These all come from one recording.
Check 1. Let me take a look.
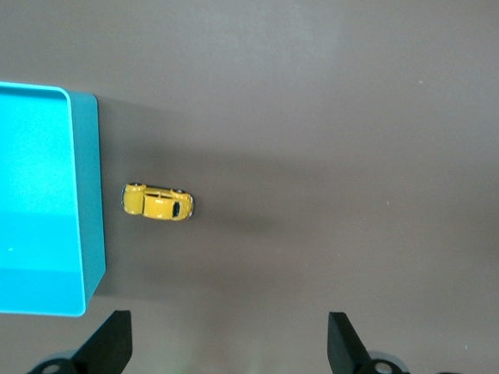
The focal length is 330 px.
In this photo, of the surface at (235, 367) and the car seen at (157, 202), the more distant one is the surface at (235, 367).
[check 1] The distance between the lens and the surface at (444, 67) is 19.3 inches.
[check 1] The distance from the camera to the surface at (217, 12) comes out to 18.2 inches.
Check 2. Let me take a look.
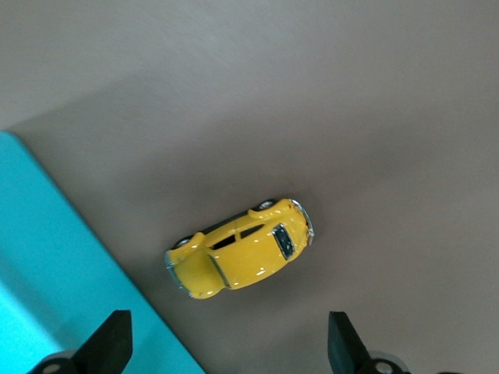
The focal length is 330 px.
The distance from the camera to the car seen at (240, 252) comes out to 8.9 inches.
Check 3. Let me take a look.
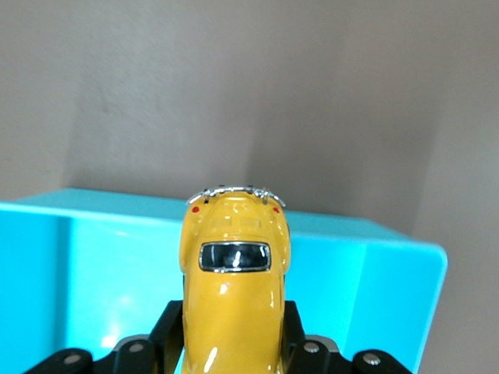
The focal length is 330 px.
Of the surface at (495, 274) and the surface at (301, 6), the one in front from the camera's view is the surface at (301, 6).
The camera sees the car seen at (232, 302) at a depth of 4.7 inches.
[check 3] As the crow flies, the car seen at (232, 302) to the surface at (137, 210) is 5.5 inches.
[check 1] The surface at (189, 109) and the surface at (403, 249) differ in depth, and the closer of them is the surface at (189, 109).
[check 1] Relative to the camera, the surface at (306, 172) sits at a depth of 20.9 inches.
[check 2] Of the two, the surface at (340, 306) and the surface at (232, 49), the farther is the surface at (340, 306).
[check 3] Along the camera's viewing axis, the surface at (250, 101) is 11.9 inches out.
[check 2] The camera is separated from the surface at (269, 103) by 9.2 inches.
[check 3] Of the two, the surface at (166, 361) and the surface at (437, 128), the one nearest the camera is the surface at (166, 361).
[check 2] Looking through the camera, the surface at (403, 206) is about 10.2 inches away.
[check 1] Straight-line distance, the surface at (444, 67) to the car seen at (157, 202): 18.6 inches.
